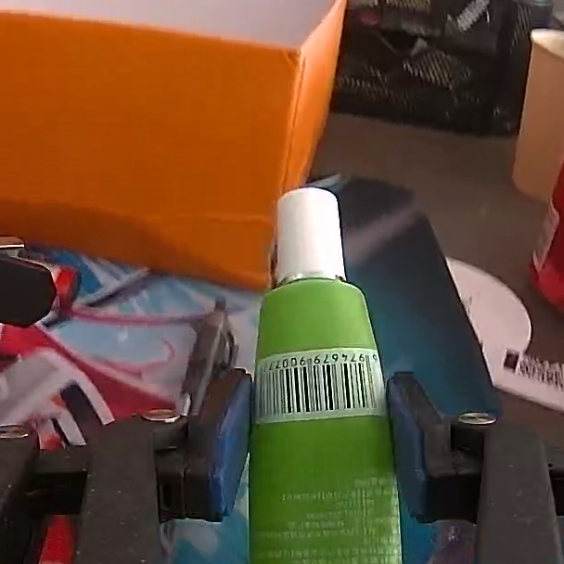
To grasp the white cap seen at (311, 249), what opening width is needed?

1.5 cm

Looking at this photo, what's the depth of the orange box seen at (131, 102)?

24.7 cm

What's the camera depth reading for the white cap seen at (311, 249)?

16.2 cm

